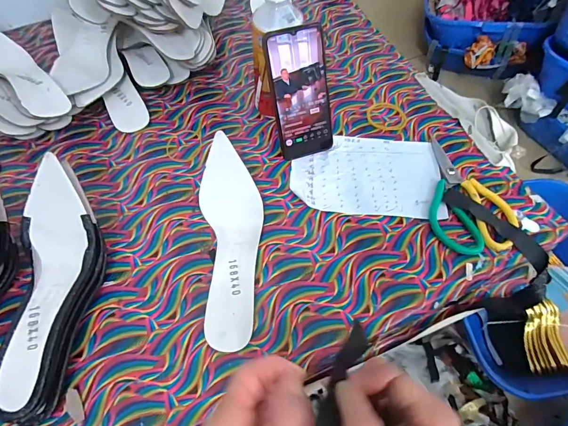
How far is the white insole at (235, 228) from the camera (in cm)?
41.6
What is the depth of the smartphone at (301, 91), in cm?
46.4
